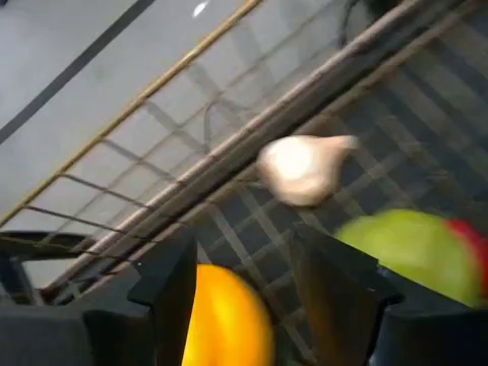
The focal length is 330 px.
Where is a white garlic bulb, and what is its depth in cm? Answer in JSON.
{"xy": [300, 159], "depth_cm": 21.9}
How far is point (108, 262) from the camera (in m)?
0.276
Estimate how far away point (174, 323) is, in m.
0.072
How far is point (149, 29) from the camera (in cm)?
141.1
